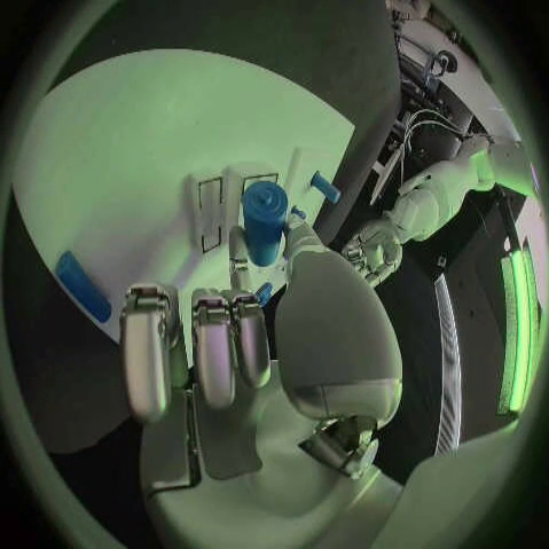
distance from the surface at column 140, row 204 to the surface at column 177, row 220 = 3.2 centimetres
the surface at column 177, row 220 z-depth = 10.2 centimetres
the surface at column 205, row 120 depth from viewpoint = 7.4 centimetres
